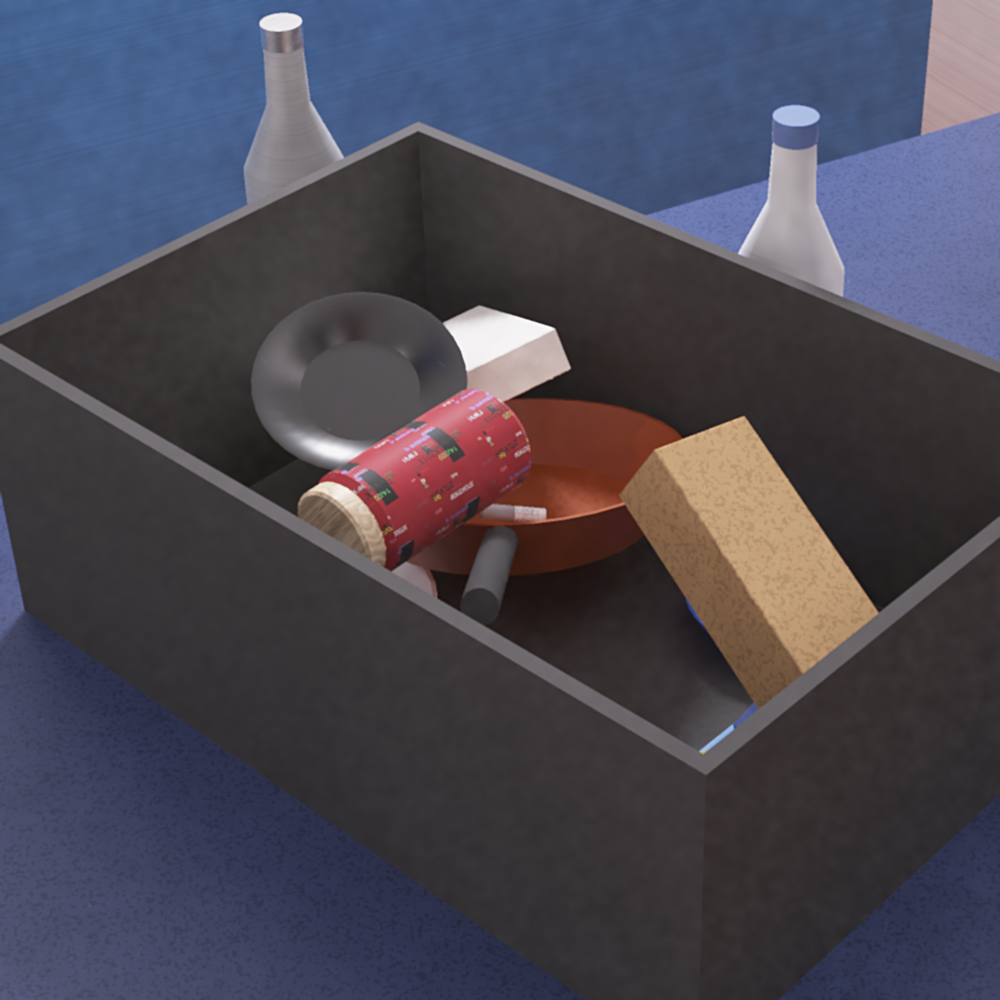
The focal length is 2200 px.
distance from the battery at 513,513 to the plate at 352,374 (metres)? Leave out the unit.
0.14

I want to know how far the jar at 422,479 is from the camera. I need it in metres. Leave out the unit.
1.32

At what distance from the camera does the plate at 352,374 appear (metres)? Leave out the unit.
1.46

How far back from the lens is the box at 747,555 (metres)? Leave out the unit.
1.25

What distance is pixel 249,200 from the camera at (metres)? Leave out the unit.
1.64

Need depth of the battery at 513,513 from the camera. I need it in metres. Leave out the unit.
1.47

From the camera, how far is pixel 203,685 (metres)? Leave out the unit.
1.38

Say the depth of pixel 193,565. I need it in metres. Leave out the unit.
1.32

